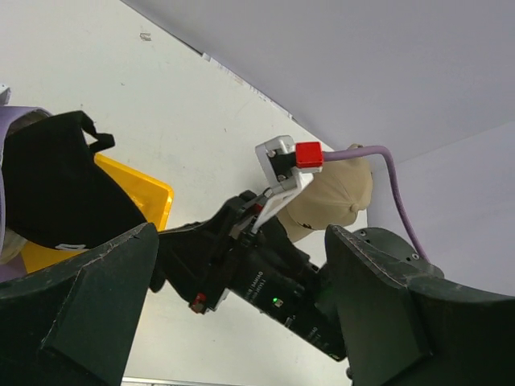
Quick sanity check: is the black hat at (x=63, y=203) closer than 0.2 metres to the end effector tips? Return a boolean. Answer: False
